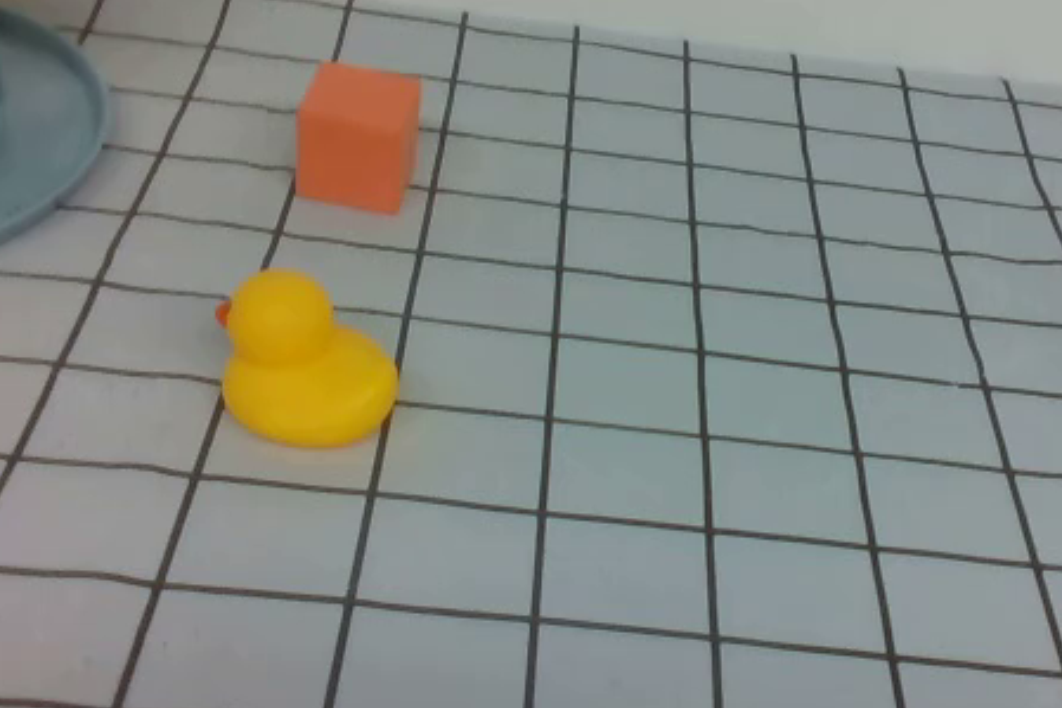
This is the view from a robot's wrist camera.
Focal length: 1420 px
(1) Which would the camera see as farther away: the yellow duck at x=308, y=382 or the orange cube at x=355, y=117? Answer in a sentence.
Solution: Between the orange cube at x=355, y=117 and the yellow duck at x=308, y=382, the one that lies farther from the camera is the orange cube.
